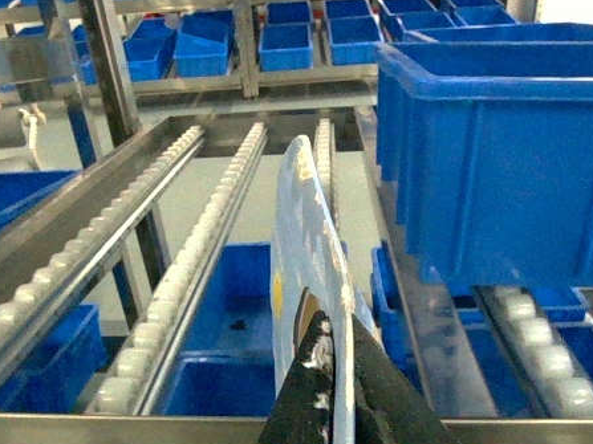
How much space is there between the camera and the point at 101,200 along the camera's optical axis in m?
0.866

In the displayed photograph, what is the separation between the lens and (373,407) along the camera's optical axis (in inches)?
2.91

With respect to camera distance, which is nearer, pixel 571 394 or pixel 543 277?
pixel 571 394

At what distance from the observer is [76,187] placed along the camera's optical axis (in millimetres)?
812

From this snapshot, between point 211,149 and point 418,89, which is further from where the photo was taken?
point 211,149

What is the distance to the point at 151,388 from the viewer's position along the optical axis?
43.5cm

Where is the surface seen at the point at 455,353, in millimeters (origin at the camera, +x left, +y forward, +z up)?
(-126, 427, -104)

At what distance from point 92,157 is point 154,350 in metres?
0.790

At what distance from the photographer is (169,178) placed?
965 mm

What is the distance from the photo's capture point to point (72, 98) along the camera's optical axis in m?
1.068

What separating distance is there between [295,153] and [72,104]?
3.437ft

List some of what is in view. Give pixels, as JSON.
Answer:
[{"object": "bag", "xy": [304, 225]}]

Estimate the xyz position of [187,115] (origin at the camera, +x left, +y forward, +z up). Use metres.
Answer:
(0.251, 1.225, 0.247)

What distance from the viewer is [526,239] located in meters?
0.457

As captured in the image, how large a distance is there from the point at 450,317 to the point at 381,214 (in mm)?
233

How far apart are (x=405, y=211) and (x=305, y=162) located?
1.334 ft

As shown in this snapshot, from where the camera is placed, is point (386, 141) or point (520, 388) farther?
point (386, 141)

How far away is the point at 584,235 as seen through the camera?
45.1 centimetres
